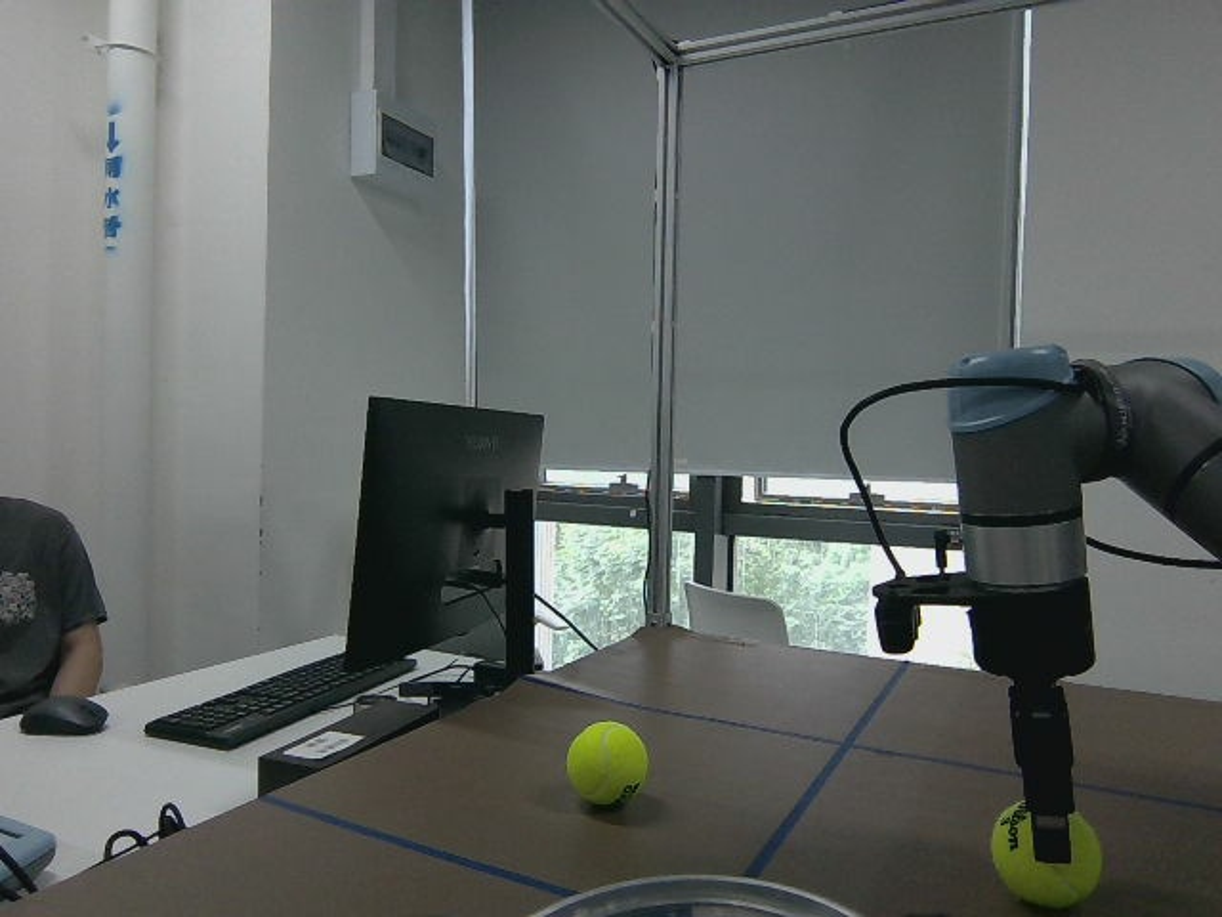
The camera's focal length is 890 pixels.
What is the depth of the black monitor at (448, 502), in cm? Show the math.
Real size ≈ 31.9 cm
Opposite edges: (440, 646), (454, 406)
Apparent size = √((454 − 440)² + (646 − 406)²) = 240 px
Depth = focal length × real size / apparent size = 890 × 31.9 / 240 = 118.3 cm
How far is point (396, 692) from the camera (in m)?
1.317
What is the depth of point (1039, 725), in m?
0.531
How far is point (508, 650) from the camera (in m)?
1.203
